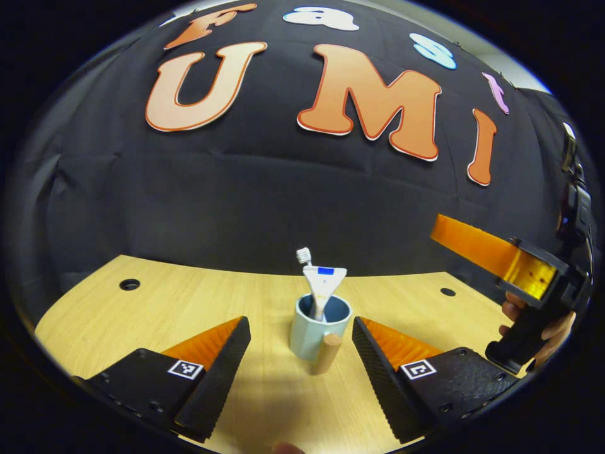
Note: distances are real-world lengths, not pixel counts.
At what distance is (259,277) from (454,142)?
0.704m

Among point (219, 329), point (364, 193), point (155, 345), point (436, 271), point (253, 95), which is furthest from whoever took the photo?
point (436, 271)

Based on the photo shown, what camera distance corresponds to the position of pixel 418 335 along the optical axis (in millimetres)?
312

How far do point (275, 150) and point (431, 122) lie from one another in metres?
0.422

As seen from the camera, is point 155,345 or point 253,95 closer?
point 155,345

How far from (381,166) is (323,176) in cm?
14.5

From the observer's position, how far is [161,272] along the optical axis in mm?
429

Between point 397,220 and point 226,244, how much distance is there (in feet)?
1.475

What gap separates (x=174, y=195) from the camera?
0.402 meters

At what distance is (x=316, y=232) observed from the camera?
0.485m

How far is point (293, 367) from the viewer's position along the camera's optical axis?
9.34 inches

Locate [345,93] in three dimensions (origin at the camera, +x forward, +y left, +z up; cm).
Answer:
(34.9, -9.6, 33.7)

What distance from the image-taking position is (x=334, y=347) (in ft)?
0.619

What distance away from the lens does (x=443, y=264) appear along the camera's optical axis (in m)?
0.601

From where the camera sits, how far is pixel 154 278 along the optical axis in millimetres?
398

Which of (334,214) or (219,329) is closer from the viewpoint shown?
(219,329)

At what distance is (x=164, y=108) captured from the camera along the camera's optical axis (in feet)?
1.007

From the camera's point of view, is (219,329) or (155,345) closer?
(219,329)

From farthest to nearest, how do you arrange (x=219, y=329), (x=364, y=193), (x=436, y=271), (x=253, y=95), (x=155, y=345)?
(x=436, y=271) > (x=364, y=193) > (x=253, y=95) > (x=155, y=345) > (x=219, y=329)

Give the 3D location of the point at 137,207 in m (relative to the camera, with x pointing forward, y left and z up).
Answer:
(0.394, 0.428, 0.062)

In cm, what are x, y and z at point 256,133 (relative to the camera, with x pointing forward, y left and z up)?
(37.2, 9.5, 22.3)

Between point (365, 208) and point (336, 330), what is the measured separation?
0.336 m

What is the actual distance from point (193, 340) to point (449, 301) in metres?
0.627
